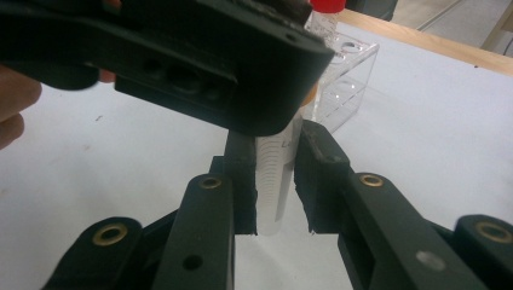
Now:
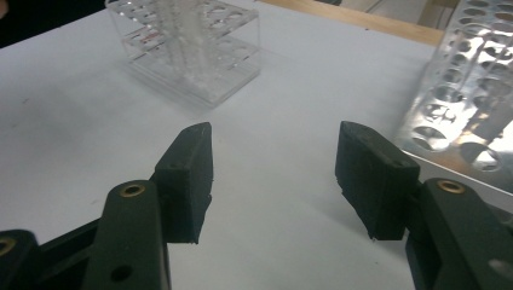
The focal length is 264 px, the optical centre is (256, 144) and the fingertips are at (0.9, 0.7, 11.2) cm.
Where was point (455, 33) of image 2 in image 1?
out of view
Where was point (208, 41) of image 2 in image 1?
[328, 81]
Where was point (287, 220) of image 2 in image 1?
out of view
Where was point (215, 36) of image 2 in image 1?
[335, 76]
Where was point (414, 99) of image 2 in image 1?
out of view
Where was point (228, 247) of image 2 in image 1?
out of view
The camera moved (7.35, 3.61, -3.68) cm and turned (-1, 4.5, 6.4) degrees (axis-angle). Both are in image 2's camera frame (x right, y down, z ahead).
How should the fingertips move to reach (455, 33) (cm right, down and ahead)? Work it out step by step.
Same point in image 1: out of view, so can't triangulate
Depth by eye: about 21.9 cm
Right of the camera: about 16.7 cm
Down from the camera: about -9.4 cm
Offset = (right, down, depth) - fingertips = (16.7, -9.4, 21.9) - (0.9, 0.7, 11.2) = (15.8, -10.1, 10.7) cm
Would the fingertips close on that exact spot? no
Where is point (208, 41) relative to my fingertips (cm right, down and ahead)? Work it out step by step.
Same point in image 1: (328, 81)
Lens distortion: small
With the camera's turn undone = (328, 81) rotated by (1, -4.5, -6.4) degrees = (299, 71)
Disparity in x = 299 - 208 = 91 px
Pixels from centre = 299 - 256 = 43 px
Depth = (focal length * move right - pixels from centre * move ahead) / disparity = (264 * 7.35 - 43 * (-3.68)) / 91 = (1940.4 - (-158.24)) / 91 = 2098.64 / 91 = 23.1 cm
Right of the camera = (x - centre x) * depth / focal length = (208 - 256) * 23.1 / 264 = -4.2 cm
Down from the camera = (y - centre y) * depth / focal length = (41 - 144) * 23.1 / 264 = -9.0 cm
Offset = (right, down, depth) - fingertips = (-4.2, -9.0, 23.1) - (0.9, 0.7, 11.2) = (-5.1, -9.7, 11.9) cm
Would the fingertips close on that exact spot? no
